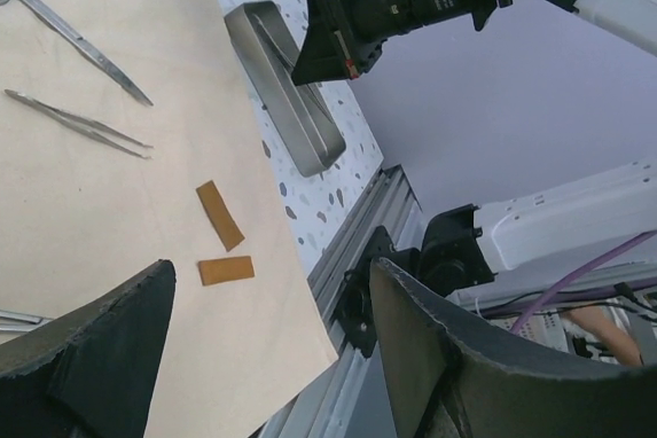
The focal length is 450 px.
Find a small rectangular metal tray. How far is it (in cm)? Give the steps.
Pixel: (302, 133)
Edge pixels: (244, 5), (328, 168)
Apparent size = √((328 − 244)² + (168 − 5)²) = 183 px
True size ≈ 20.4 cm
Depth = focal length × true size ÷ apparent size = 450 × 20.4 ÷ 183 = 50.2 cm
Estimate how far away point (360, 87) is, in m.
0.758
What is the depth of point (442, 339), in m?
0.083
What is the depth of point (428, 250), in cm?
47.7
